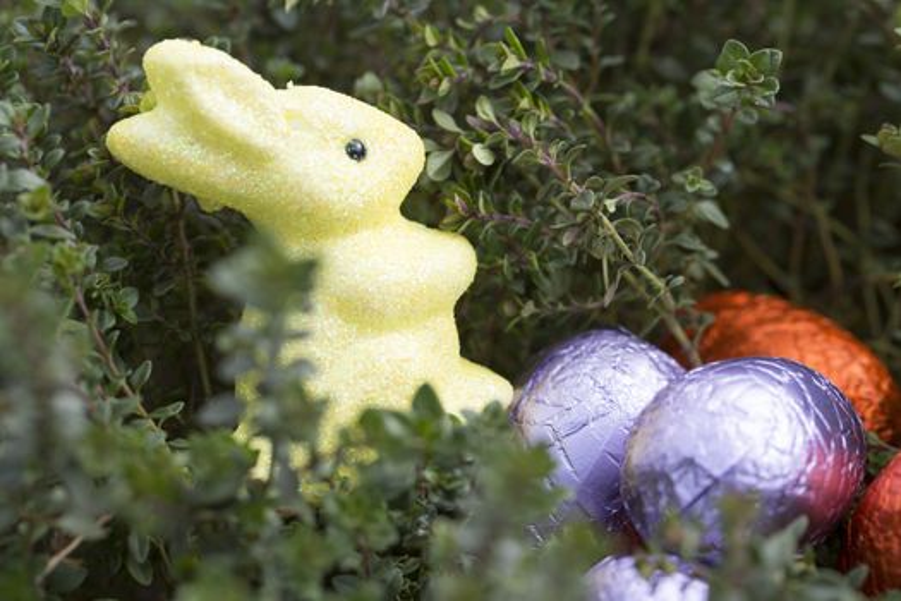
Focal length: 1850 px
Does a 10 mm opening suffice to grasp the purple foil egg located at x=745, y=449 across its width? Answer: No
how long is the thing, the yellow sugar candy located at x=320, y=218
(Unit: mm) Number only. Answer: 73
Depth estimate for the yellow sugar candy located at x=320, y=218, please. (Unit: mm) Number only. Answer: 282
